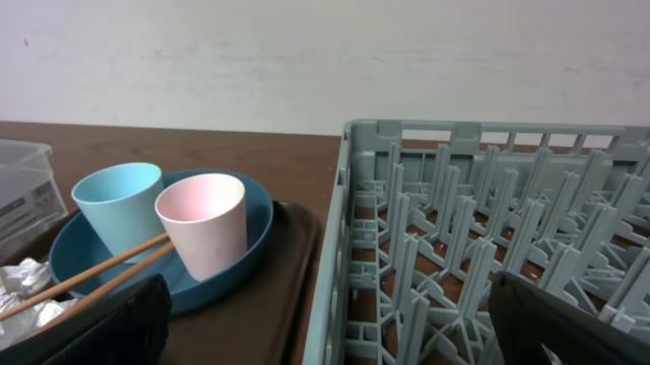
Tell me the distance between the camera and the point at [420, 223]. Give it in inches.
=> The point at [420, 223] has a depth from the camera of 14.5 inches.
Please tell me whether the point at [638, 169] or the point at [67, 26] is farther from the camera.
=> Comparing the point at [638, 169] with the point at [67, 26], the object at greater depth is the point at [67, 26].
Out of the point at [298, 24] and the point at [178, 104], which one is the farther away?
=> Of the point at [298, 24] and the point at [178, 104], the more remote from the camera is the point at [178, 104].
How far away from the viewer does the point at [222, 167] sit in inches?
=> The point at [222, 167] is at a depth of 20.1 inches.
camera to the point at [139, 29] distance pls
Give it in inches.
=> The distance between the lens and the point at [139, 29] is 22.1 inches.
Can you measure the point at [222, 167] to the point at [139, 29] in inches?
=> The point at [222, 167] and the point at [139, 29] sit about 11.5 inches from each other.
